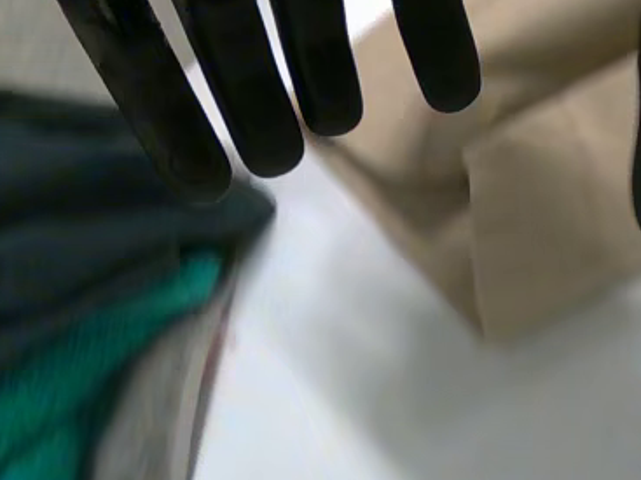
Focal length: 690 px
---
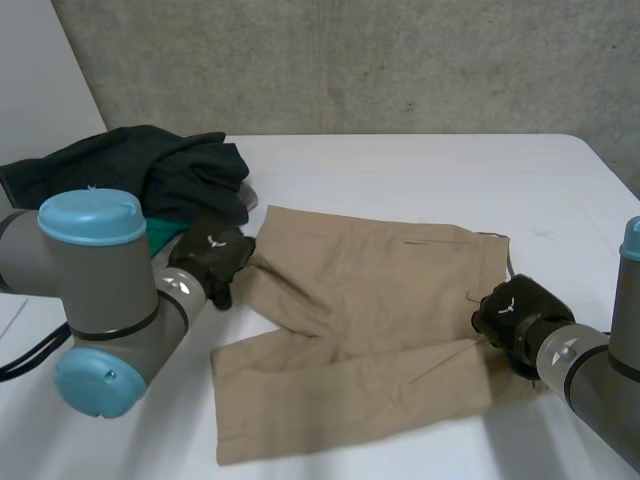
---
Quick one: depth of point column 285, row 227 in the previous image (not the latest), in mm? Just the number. 315
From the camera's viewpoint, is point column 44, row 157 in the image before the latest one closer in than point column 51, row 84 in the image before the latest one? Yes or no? yes
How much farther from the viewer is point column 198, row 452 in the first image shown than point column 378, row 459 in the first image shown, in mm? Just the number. 49
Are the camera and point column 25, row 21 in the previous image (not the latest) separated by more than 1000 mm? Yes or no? no
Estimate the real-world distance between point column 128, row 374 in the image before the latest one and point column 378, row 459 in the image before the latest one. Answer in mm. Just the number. 120
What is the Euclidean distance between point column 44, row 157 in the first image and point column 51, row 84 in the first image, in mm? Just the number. 415
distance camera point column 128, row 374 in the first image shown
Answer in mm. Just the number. 277
